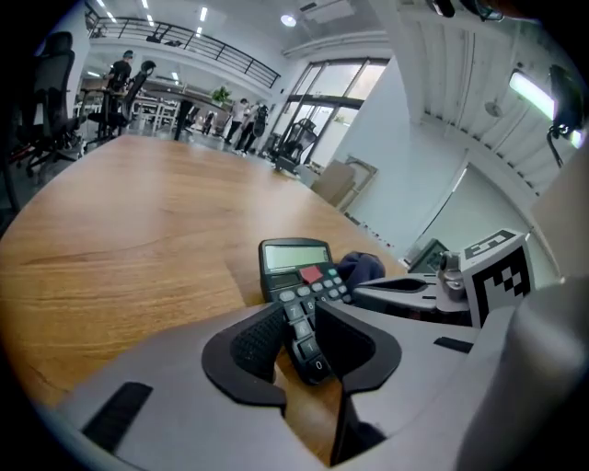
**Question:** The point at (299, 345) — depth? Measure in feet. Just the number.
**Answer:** 0.3

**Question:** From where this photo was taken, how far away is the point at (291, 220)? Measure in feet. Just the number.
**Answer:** 1.1

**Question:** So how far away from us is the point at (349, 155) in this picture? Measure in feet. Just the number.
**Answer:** 8.4

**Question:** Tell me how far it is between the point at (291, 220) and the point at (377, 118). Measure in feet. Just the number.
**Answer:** 10.8

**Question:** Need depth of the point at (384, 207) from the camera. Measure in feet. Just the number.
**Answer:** 7.4

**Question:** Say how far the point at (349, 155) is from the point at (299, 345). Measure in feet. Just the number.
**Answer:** 10.4

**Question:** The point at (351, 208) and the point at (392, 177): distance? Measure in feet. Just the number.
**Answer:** 3.2

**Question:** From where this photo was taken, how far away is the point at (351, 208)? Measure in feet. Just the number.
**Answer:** 8.6

